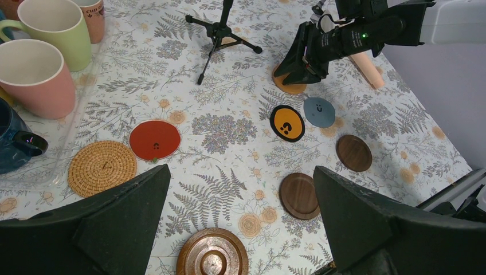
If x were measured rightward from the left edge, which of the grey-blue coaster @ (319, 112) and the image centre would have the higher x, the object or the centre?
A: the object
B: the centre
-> A
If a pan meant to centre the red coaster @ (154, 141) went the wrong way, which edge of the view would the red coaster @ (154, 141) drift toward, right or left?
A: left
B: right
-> A
